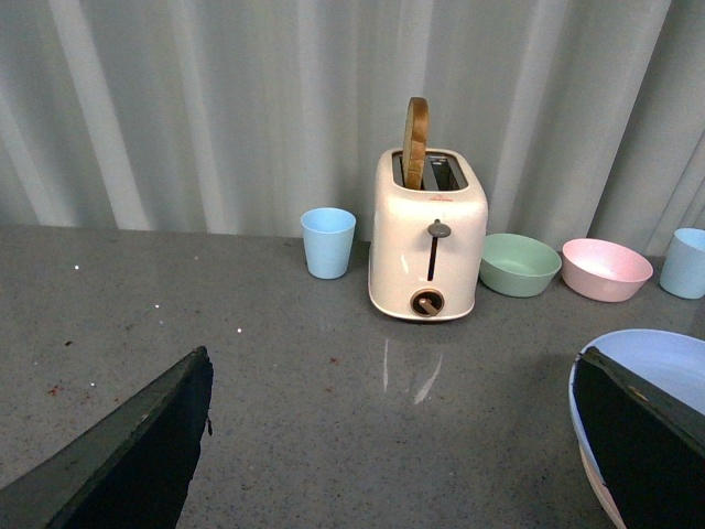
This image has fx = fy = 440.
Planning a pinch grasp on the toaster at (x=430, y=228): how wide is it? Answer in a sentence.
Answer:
Edge to edge, the toaster at (x=430, y=228) spans 12.7 centimetres.
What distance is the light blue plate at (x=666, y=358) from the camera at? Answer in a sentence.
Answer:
Looking through the camera, the light blue plate at (x=666, y=358) is about 40.9 centimetres away.
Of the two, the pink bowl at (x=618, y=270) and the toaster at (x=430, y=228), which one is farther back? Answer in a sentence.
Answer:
Of the pink bowl at (x=618, y=270) and the toaster at (x=430, y=228), the camera is farther from the pink bowl.
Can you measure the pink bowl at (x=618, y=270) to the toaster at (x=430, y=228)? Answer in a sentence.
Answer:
The actual distance between the pink bowl at (x=618, y=270) and the toaster at (x=430, y=228) is close to 39.1 centimetres.
